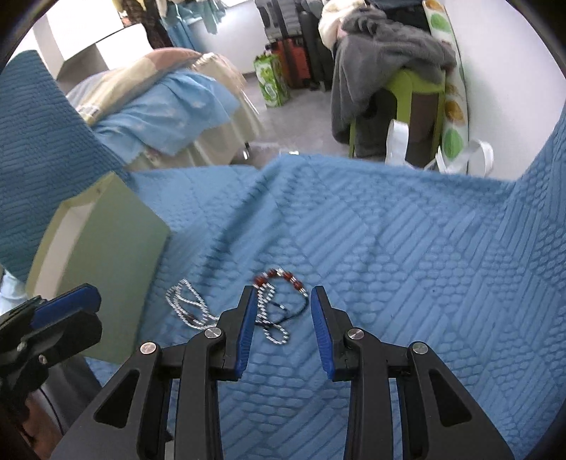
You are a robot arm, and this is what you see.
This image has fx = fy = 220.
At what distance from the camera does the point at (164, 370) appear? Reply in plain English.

In camera coordinates, the point at (164, 370) has a depth of 2.4 inches.

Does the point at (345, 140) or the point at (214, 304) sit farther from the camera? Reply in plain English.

In terms of distance to the camera, between the point at (345, 140) and the point at (214, 304) the larger belongs to the point at (345, 140).

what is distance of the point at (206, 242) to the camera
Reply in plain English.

The range from the camera to the point at (206, 242) is 8.9 inches.

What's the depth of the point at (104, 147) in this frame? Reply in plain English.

In this image, the depth of the point at (104, 147) is roughly 13.0 inches.

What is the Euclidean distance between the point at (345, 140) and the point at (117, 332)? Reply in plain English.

In the real scene, the point at (345, 140) and the point at (117, 332) are separated by 34.9 inches, point to point.

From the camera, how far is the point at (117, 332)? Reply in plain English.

From the viewpoint of this photo, the point at (117, 332) is 6.3 inches away.

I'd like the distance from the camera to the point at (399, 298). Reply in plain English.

Measured from the camera, the point at (399, 298) is 6.1 inches away.

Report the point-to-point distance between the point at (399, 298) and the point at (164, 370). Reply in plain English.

Straight-line distance, the point at (399, 298) to the point at (164, 370): 6.7 inches.

